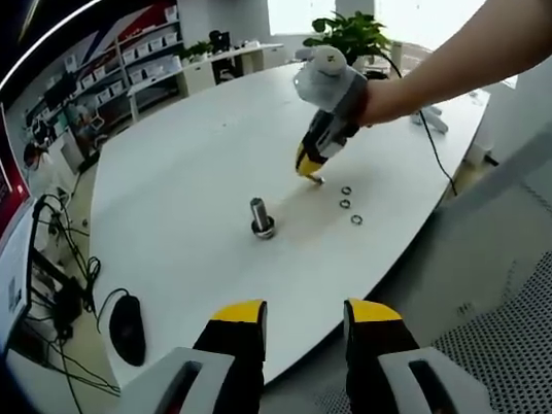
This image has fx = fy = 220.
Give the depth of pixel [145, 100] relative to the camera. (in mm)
4051 millimetres.
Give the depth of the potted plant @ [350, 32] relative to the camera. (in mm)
716 millimetres.
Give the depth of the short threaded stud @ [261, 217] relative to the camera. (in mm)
305 millimetres.
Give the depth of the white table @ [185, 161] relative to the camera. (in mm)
525 millimetres.
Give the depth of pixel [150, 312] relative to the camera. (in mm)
266 millimetres.
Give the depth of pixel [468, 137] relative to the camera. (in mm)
466 millimetres.
